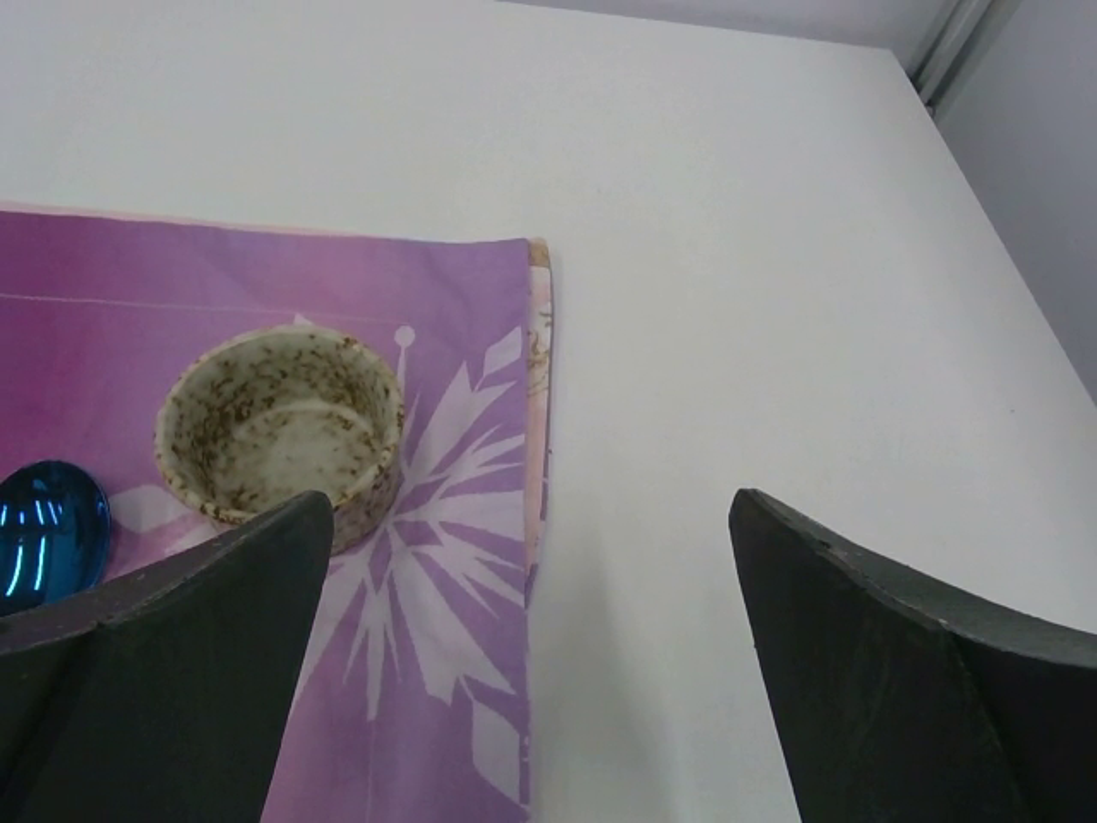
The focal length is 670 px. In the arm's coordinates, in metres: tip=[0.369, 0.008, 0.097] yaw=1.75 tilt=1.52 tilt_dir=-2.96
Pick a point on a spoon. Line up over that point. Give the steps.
Spoon: pixel (55, 513)
Going straight down, the gripper lands at: (507, 630)
Error right in the image ≈ -0.134 m
Error up in the image ≈ 0.019 m
Image right, in the arm's axes = (cos(yaw), sin(yaw)) = (cos(1.75), sin(1.75)) = (-0.178, 0.984)
Image up, in the arm's axes = (-sin(yaw), cos(yaw)) = (-0.984, -0.178)
Move = error right · image right + error up · image up = -0.134 · (-0.178, 0.984) + 0.019 · (-0.984, -0.178) = (0.005, -0.135) m
Goal = tip + move = (0.369, 0.008) + (0.005, -0.135) = (0.374, -0.127) m
Distance to move = √(0.005² + (-0.135)²) = 0.135 m
Lined up already (within 0.02 m)? 0.135 ≥ 0.02, so no
